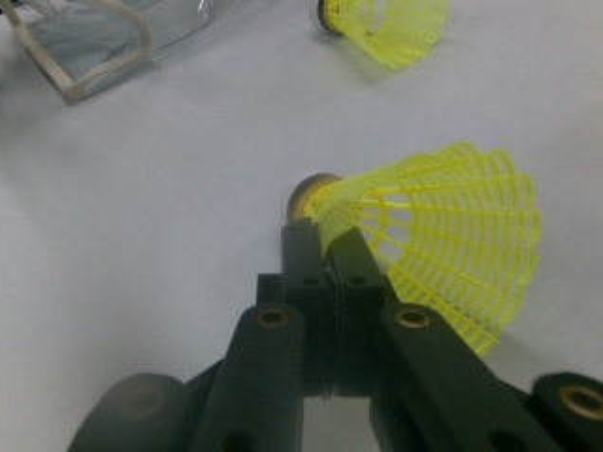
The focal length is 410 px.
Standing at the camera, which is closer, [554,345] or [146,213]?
[554,345]

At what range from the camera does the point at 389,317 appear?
71 mm

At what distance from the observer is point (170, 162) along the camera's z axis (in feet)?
0.69

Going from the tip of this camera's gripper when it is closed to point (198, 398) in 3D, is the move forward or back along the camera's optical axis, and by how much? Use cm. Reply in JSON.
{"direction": "back", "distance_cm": 5.4}

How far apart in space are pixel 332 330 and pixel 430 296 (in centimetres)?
5.5

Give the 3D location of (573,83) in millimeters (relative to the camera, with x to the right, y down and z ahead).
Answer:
(126, -66, 195)

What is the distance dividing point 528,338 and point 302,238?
79mm

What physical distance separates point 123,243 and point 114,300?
0.097 feet

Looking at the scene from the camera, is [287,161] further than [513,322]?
Yes

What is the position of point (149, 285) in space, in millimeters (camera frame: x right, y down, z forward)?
(-62, 24, 163)

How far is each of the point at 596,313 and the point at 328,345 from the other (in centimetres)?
9.7

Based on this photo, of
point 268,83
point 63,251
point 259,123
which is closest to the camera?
point 63,251

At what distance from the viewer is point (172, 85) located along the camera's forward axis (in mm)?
263

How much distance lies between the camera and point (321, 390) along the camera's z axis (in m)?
0.08

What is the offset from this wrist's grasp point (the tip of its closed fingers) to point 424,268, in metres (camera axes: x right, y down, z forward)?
(0.037, 0.005, 0.021)

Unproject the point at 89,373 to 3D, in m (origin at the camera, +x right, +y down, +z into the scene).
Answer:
(-0.076, 0.053, 0.143)

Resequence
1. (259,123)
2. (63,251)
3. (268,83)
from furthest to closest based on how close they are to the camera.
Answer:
(268,83) > (259,123) > (63,251)

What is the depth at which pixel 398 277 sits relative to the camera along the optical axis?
0.452ft

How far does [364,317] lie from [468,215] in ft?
0.22

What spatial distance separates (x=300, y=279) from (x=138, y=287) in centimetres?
10.7

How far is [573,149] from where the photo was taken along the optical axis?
170 millimetres

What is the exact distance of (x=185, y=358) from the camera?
0.14 m

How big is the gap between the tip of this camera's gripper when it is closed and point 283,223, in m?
0.06

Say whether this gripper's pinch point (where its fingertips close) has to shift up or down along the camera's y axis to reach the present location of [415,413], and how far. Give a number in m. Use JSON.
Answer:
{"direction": "down", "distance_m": 0.017}

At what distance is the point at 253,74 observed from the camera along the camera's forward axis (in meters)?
0.25

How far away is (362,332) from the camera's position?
0.254 feet

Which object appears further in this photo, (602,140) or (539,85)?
(539,85)
